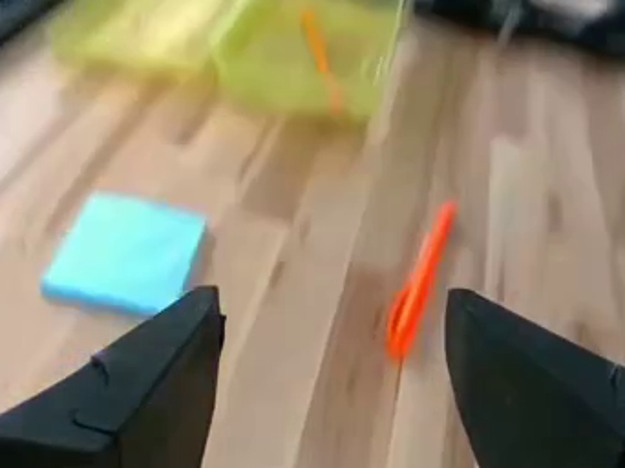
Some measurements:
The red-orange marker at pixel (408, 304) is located 10.1 inches from the end effector's fingertips.
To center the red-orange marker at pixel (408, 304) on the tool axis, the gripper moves 2.4 inches to the right and 4.6 inches down.
